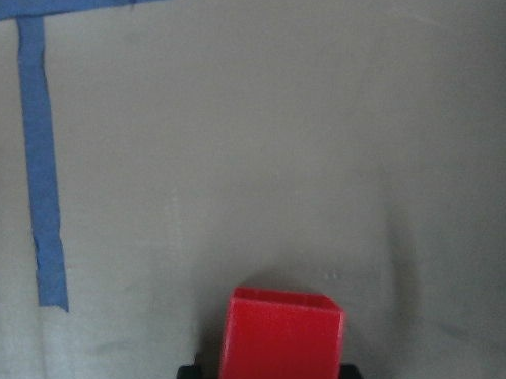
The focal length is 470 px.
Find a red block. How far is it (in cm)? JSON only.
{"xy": [282, 343], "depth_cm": 12.8}
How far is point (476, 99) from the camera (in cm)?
15.6
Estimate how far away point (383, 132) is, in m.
0.157
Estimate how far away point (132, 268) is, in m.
0.161
